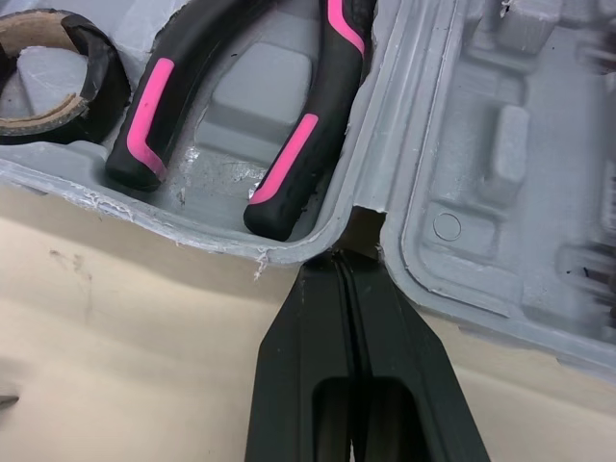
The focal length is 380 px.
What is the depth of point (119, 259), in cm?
10.9
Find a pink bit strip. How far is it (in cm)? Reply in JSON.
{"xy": [276, 175], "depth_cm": 9.4}
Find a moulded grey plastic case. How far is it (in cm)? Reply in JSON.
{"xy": [479, 141], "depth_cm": 10.9}
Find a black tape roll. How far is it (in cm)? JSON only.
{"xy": [87, 115], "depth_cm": 10.2}
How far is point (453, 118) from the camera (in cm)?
11.1
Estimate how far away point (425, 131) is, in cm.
9.3
